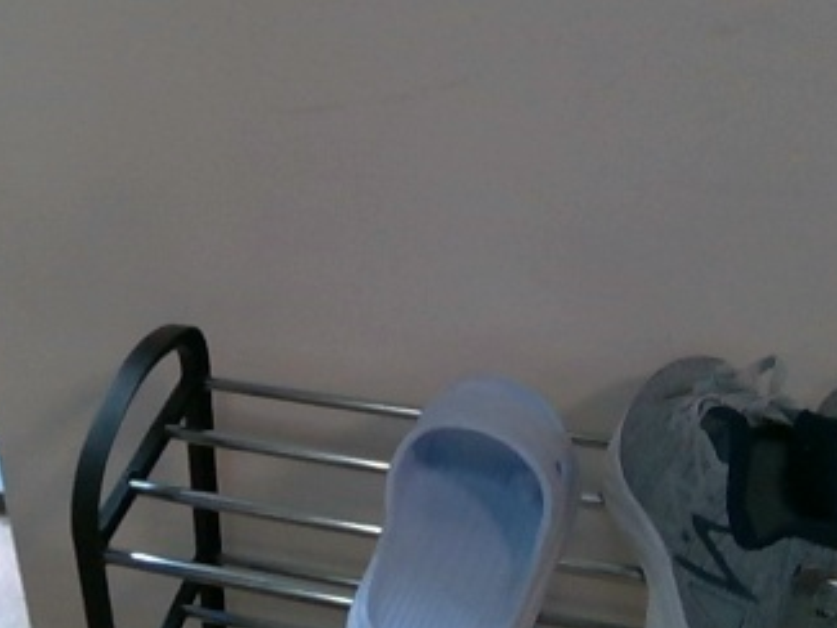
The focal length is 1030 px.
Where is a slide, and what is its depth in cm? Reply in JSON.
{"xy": [462, 536], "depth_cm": 54.1}
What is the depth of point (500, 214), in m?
0.62
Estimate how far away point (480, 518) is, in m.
0.55
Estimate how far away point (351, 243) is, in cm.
65.5
